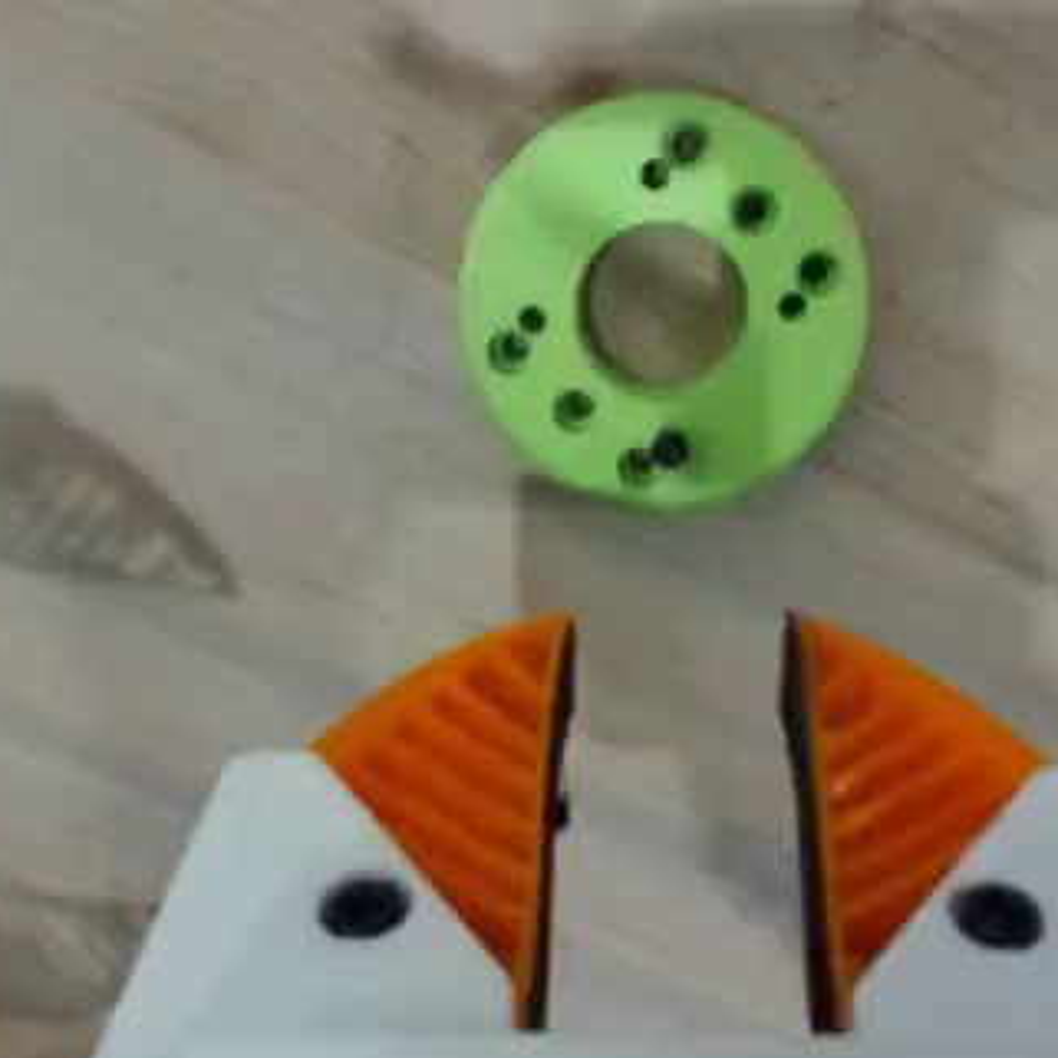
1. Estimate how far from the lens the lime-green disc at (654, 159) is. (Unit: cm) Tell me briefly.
The camera sees the lime-green disc at (654, 159) at a depth of 24.4 cm.
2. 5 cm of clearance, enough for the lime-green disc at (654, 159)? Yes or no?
no
